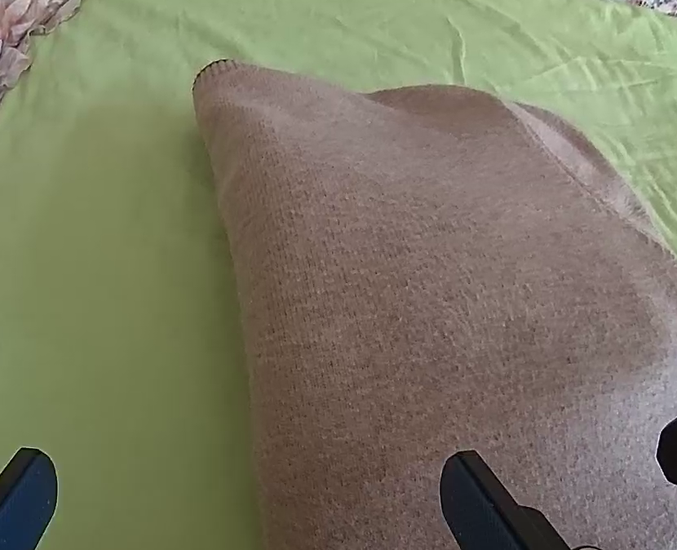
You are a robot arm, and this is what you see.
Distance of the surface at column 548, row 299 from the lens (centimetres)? 19.3 centimetres.
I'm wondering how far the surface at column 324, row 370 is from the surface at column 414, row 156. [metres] 0.128 metres.
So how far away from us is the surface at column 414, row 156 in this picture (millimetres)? 245 millimetres.
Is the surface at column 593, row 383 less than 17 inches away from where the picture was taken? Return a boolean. True
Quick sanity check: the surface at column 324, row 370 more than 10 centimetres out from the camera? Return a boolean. True
